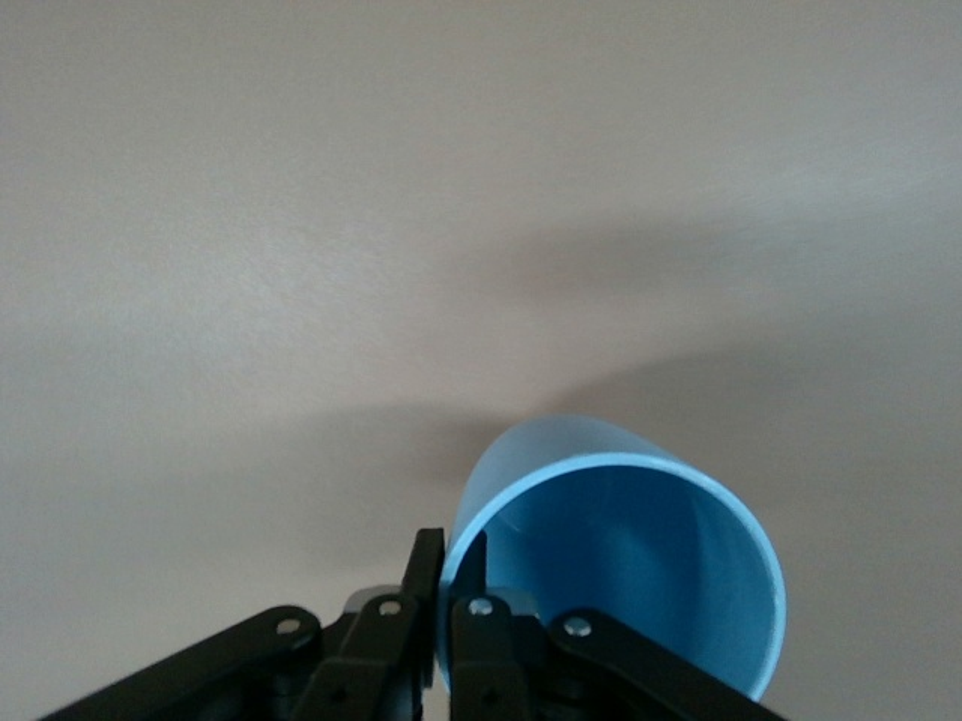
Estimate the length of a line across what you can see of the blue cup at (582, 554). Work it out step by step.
Real size ≈ 7.5 cm
Endpoints: (450, 549), (778, 563)
Size in the image = √((778 − 450)² + (563 − 549)²) = 328 px
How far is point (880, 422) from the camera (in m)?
0.264
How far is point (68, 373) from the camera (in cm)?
25.9
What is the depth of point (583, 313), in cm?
25.6
